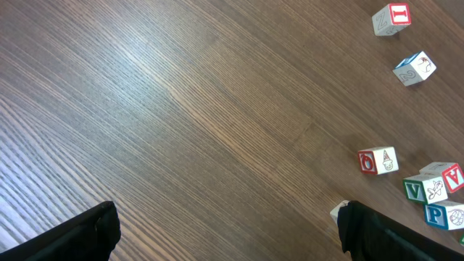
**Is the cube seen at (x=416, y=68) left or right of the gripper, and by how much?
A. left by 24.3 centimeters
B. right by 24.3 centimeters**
B.

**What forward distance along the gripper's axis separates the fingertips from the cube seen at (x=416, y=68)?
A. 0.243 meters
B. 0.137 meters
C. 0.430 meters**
A.

